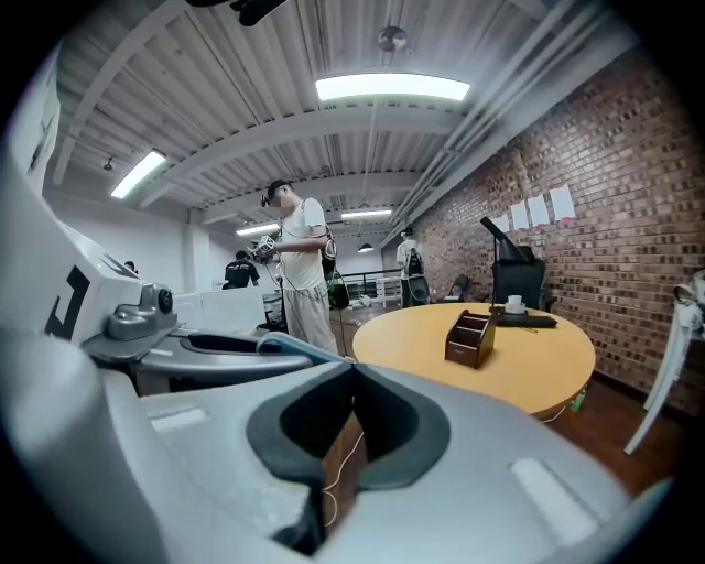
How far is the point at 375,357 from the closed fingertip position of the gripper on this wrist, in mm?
469

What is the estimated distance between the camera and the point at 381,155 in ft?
8.289

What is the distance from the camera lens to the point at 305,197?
10.133 ft

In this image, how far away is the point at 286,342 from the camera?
0.116m

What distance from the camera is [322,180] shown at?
3.049 metres

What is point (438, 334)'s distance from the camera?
63.6 cm

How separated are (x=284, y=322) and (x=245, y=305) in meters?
0.888

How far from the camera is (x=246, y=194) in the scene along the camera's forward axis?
10.070 ft

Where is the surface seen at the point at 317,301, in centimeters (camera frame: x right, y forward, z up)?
(-24.6, 109.3, -13.9)

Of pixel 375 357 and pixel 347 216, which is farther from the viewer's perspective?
pixel 347 216

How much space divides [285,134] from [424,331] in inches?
93.01

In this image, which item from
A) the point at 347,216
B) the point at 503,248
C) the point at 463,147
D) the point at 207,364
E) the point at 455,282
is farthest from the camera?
the point at 347,216

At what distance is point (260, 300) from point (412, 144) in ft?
10.177

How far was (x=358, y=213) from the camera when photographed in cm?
383.9

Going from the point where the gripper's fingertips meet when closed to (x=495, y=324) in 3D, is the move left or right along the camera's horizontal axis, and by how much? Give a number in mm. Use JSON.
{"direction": "right", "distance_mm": 460}

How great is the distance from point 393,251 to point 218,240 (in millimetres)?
5071

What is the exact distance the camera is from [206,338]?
10.2 cm

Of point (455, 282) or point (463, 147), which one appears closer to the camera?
point (463, 147)

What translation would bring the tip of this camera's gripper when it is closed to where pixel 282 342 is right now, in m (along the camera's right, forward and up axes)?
(-0.047, 0.008, 0.007)

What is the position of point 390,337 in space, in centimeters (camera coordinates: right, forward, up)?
(15.3, 67.6, -24.3)

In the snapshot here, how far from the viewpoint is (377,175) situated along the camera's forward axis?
3052mm

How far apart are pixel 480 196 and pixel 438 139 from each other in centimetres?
115.8

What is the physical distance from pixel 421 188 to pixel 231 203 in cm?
417.5

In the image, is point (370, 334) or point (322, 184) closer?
point (370, 334)

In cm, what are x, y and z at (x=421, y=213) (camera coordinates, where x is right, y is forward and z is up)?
(175.2, 401.6, 176.9)

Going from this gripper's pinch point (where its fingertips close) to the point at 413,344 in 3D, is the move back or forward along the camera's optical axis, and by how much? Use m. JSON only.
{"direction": "forward", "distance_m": 0.480}

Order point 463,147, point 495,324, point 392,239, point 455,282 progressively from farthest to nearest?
point 392,239 → point 455,282 → point 463,147 → point 495,324
